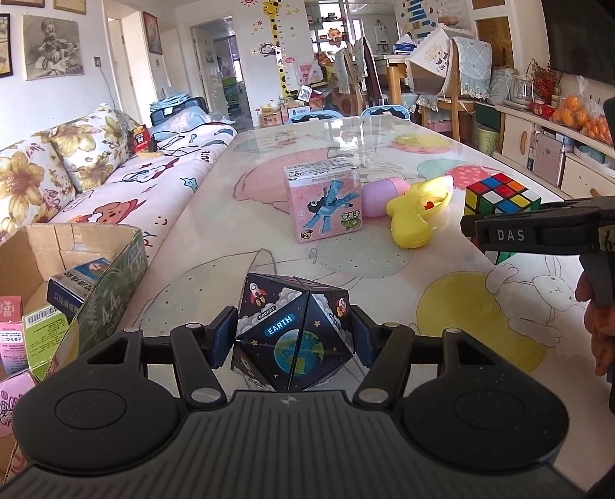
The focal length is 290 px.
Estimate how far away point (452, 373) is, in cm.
6.2
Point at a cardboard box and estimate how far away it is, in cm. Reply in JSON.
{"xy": [73, 245], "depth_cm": 25.3}
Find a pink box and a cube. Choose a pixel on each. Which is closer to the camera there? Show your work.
Pink box: pixel (325, 187), depth ≈ 24.6 cm
Cube: pixel (293, 340), depth ≈ 11.4 cm
Depths: 11.4 < 24.6
Answer: cube
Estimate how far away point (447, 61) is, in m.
1.320
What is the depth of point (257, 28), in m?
3.051
